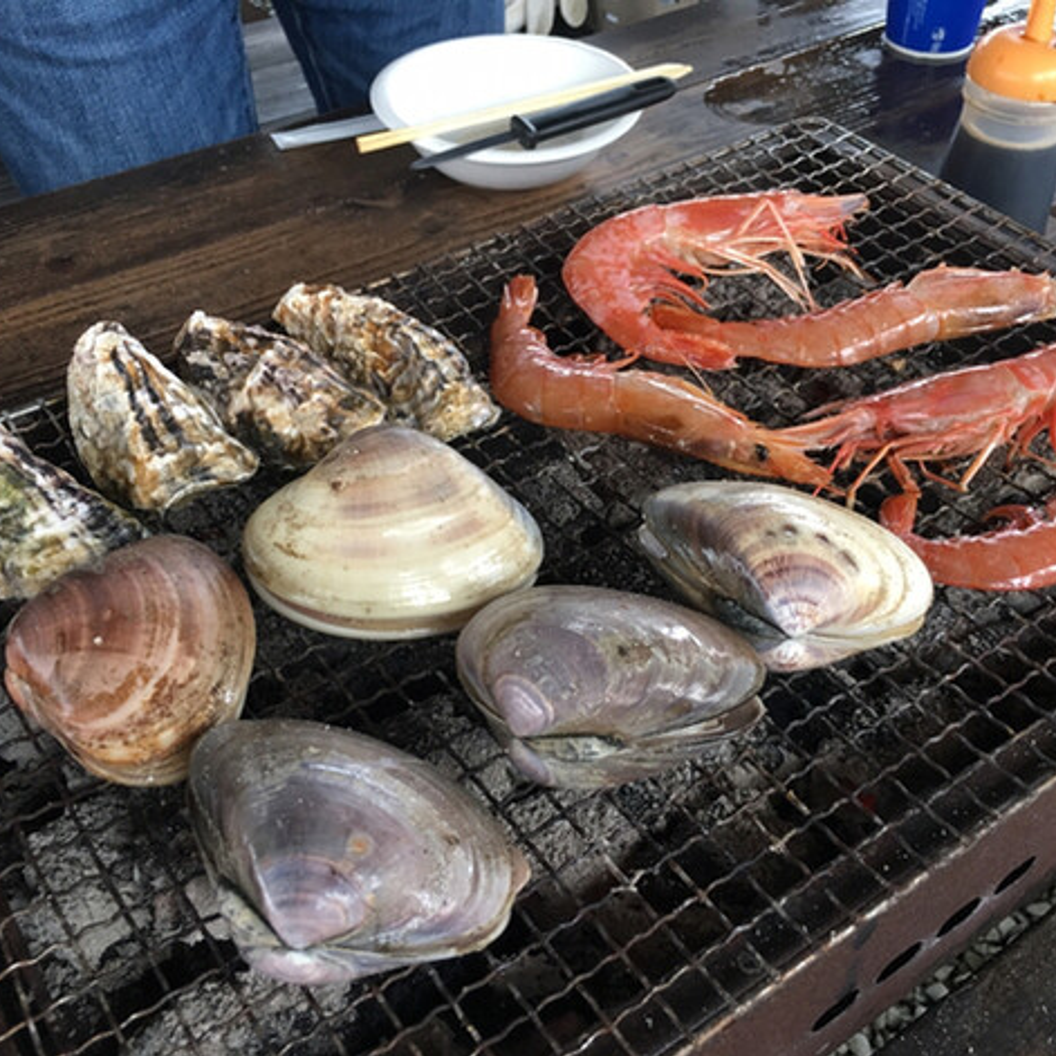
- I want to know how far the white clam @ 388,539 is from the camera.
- 59.7 centimeters
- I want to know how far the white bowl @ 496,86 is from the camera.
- 83.8 centimeters
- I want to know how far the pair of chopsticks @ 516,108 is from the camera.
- 80.8 centimeters
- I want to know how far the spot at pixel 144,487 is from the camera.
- 63.5 centimeters
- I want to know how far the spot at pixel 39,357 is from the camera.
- 73.4 centimeters
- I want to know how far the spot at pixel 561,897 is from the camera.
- 56.5 centimeters
